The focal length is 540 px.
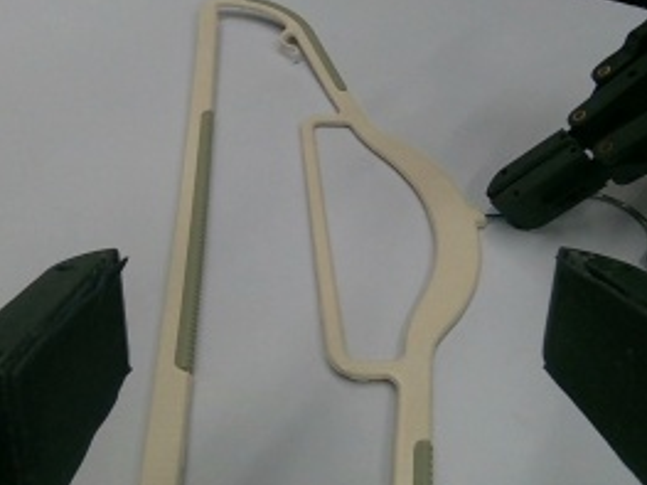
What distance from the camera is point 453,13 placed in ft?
1.283

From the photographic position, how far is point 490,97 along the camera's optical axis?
31.6 centimetres

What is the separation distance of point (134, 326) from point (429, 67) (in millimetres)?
240

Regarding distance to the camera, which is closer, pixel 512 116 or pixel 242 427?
pixel 242 427

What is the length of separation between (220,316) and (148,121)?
0.128 metres

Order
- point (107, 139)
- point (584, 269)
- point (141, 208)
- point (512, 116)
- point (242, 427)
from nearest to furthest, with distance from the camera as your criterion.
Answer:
point (584, 269) < point (242, 427) < point (141, 208) < point (107, 139) < point (512, 116)

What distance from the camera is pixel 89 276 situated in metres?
0.083

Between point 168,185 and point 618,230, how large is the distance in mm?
201

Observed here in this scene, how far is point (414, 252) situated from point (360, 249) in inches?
0.88

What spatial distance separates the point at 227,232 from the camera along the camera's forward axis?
220 mm

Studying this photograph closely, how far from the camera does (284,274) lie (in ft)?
0.683

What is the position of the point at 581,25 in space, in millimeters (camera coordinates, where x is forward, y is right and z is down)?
(392, 182, -153)

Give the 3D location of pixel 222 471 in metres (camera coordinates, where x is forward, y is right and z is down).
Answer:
(0.154, -0.030, 0.067)

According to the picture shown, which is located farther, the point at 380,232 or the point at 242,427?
the point at 380,232

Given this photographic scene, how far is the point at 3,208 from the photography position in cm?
21.6

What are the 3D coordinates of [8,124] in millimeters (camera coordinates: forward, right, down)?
(255, -158, -59)

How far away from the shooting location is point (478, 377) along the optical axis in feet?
0.609

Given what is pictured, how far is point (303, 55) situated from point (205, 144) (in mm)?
107

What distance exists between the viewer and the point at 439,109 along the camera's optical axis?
30.1 centimetres

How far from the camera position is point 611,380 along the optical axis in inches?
3.29

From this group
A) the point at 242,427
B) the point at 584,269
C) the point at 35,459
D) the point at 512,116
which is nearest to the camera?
the point at 35,459

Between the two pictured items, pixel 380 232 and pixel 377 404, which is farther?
pixel 380 232

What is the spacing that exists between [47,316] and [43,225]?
0.162 m
